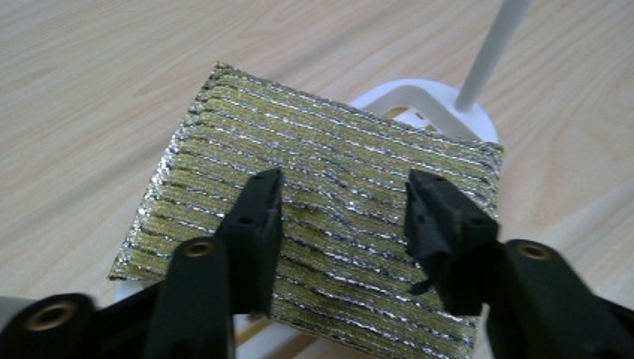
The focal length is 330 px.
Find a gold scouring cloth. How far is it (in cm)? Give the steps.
Position in the image: (257, 126)
Edges: (287, 323), (349, 109)
Size in pixels = √((349 - 287)² + (323 - 109)²) = 223 px
True size ≈ 8.3 cm
Depth = focal length × true size / size in pixels = 330 × 8.3 / 223 = 12.3 cm
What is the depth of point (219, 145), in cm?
12.8
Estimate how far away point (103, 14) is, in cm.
22.0
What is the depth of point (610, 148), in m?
0.16
